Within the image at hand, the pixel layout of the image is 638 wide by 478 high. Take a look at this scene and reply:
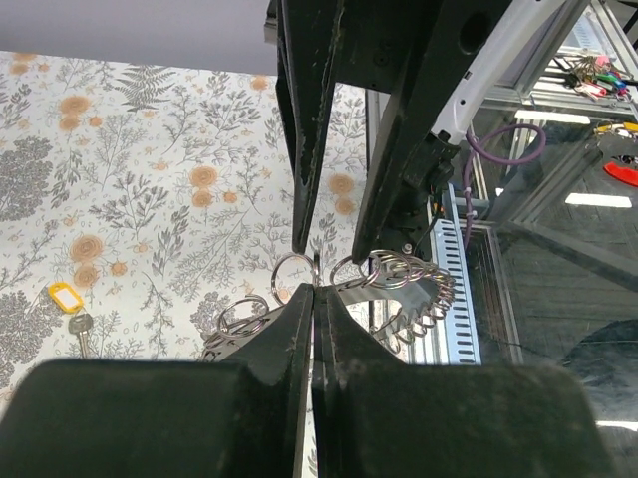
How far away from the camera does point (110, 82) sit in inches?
25.80

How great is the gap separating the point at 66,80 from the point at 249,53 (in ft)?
1.034

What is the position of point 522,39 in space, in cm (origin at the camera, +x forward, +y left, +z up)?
(38.7, -20.4, 20.7)

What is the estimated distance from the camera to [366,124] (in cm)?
65.2

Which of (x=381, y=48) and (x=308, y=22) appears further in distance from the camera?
(x=381, y=48)

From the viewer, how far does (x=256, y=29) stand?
67.3 cm

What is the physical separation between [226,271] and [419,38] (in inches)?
16.54

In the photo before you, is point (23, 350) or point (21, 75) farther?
point (21, 75)

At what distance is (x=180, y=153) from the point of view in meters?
0.587

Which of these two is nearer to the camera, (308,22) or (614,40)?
(308,22)

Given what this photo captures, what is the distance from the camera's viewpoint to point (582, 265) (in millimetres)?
544

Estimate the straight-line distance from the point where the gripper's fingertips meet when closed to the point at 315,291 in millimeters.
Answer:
17

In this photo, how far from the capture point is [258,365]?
0.073 meters

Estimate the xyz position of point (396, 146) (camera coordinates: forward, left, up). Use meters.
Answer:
(0.120, -0.023, 0.030)

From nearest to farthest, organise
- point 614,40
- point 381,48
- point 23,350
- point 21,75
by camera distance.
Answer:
point 381,48
point 23,350
point 21,75
point 614,40

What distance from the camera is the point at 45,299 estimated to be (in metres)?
0.457

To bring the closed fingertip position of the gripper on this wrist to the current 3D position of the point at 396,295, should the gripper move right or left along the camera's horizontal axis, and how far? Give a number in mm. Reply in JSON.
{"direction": "right", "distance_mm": 38}

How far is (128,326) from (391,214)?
1.192 feet

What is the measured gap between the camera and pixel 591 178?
631mm

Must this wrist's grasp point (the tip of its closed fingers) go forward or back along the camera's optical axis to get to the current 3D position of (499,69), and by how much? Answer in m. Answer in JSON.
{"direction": "forward", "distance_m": 0.253}

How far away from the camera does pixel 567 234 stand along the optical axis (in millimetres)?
570

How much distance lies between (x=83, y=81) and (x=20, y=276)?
36.8 centimetres

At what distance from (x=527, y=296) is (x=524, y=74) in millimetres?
448

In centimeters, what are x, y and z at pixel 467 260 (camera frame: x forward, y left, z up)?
(53.2, -20.0, -2.2)

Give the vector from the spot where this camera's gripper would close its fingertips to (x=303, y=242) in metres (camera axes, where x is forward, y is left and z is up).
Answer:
(-0.013, 0.002, 0.019)

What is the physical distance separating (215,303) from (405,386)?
0.464 meters

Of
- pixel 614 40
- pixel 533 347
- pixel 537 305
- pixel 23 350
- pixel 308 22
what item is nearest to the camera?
pixel 308 22
